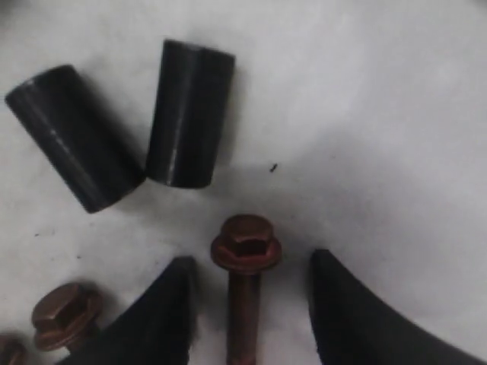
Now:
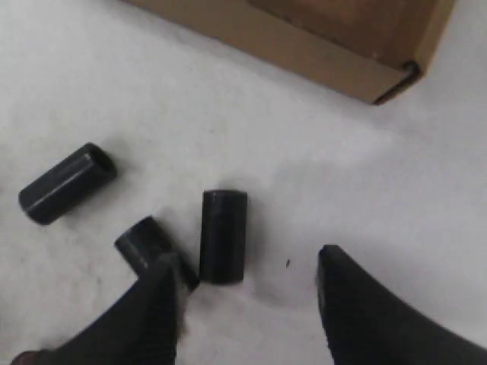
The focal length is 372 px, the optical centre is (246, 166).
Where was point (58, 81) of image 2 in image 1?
out of view
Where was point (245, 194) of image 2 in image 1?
[232, 55]
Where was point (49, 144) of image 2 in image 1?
out of view
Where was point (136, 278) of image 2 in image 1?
[44, 157]
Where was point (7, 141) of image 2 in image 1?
out of view
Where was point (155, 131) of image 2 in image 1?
out of view
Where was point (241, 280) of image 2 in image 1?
[208, 183]
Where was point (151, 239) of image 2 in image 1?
[68, 102]
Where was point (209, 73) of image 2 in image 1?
out of view
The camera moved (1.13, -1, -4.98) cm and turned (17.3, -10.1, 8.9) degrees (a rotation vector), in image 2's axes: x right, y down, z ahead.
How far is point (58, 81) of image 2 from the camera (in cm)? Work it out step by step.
In image 1: out of view, so can't triangulate
Estimated depth ≈ 16.5 cm
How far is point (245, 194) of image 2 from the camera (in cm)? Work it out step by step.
In image 1: (232, 55)
Lens distortion: small
With the camera's turn undone = (232, 55) rotated by (-17.3, 10.1, -8.9) degrees = (289, 168)
Parallax in x = 289 - 245 = 44 px
Pixels from centre = 289 - 246 = 43 px
Depth = (focal length · move right - pixels from centre · move ahead) / parallax = (372 · 1.13 - 43 · (-4.98)) / 44 = (420.36 - (-214.14)) / 44 = 634.5 / 44 = 14.4 cm
